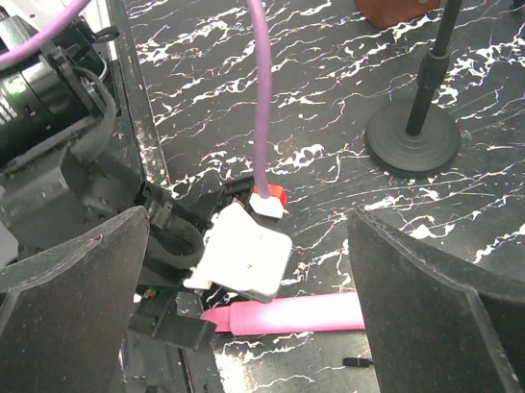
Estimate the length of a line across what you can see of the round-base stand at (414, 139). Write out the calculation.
Real span ≈ 10.7 cm
Edges: (365, 139), (460, 139)
Apparent span = 460 - 365 = 95 px
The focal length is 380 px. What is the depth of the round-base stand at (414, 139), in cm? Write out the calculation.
Distance = focal length × real span / apparent span = 380 × 10.7 / 95 = 42.8 cm
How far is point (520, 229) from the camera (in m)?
0.39
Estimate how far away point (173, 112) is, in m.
0.56
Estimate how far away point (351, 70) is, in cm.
53.5
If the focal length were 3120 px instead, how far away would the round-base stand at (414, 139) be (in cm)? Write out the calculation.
Distance = focal length × real span / apparent span = 3120 × 10.7 / 95 = 351.4 cm
